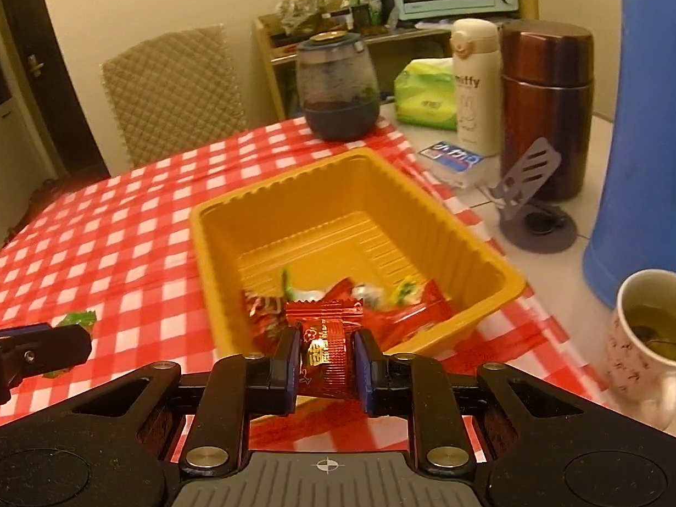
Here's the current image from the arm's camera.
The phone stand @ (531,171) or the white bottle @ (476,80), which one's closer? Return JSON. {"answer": "phone stand"}
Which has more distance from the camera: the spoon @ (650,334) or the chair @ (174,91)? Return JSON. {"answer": "chair"}
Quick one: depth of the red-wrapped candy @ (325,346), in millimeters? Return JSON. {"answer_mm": 131}
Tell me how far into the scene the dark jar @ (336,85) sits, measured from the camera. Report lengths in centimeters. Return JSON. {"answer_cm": 58.4}
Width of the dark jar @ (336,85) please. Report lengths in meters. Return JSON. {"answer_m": 0.125}
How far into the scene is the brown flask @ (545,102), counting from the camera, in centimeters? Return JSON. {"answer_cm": 36.8}
